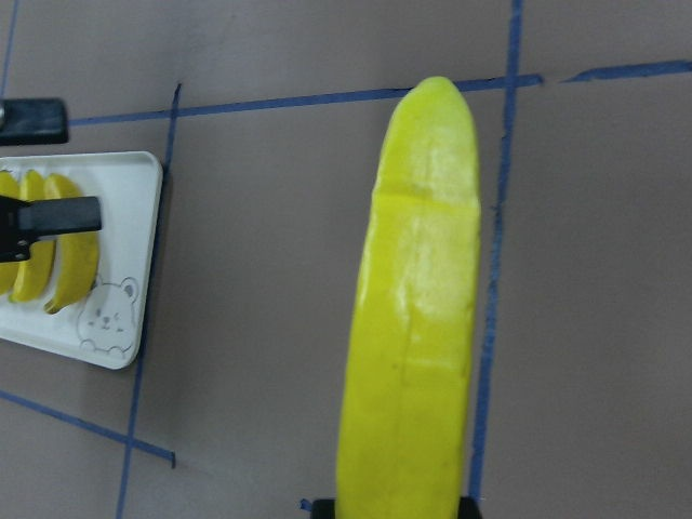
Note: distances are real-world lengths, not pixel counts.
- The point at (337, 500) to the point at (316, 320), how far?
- around 36.3 centimetres
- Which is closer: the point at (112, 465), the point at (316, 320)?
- the point at (316, 320)
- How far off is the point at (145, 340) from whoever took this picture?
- around 59.4 centimetres
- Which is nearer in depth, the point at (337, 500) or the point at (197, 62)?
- the point at (337, 500)
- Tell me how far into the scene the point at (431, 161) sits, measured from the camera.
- around 13.0 centimetres
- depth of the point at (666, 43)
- around 37.2 centimetres
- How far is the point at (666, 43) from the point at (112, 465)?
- around 69.7 centimetres
